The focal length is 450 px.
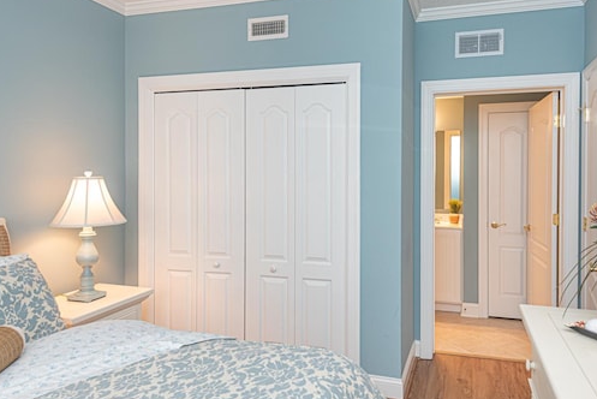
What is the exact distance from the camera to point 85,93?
123 inches

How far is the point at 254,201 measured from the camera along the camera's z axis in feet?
10.2

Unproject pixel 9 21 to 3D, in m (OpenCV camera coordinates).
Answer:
(-1.60, -0.99, 2.59)

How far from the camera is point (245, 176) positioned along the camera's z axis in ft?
10.2

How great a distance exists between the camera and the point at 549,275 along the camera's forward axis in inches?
133

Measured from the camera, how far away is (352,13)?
9.23 feet

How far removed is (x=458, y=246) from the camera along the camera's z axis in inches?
182

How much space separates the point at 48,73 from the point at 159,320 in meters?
1.83

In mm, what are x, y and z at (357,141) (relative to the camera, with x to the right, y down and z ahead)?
(376, -369, 2829)

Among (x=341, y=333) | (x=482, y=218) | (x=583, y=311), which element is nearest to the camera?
(x=583, y=311)

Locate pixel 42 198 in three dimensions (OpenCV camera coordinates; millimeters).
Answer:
(-1530, -7, 2838)

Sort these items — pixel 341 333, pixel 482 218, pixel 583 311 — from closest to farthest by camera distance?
pixel 583 311
pixel 341 333
pixel 482 218

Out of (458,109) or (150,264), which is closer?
(150,264)

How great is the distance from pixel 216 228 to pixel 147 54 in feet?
4.54

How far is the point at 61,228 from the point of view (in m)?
2.96

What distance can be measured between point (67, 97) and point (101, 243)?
3.30ft

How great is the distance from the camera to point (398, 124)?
2733 mm

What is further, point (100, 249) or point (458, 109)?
point (458, 109)

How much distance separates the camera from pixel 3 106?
2.58 meters

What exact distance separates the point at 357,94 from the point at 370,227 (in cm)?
85

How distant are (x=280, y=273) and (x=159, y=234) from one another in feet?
3.19

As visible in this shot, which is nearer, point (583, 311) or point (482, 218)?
point (583, 311)

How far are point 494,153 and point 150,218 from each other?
3.25m
